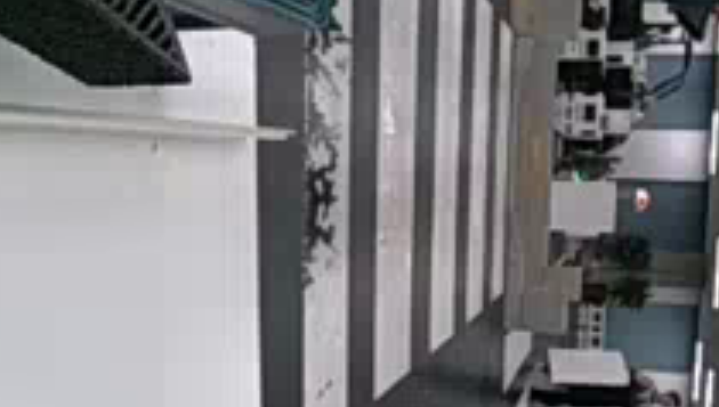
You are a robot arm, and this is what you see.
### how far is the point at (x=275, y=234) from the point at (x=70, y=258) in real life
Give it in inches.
75.3 inches

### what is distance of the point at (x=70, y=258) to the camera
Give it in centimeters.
45.6 centimeters

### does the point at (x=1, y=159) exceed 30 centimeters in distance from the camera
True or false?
true

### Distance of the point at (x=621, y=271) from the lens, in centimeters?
1417.4 centimeters

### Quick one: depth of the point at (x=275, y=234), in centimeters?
236.5 centimeters

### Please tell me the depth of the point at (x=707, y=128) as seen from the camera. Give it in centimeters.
1342.7 centimeters

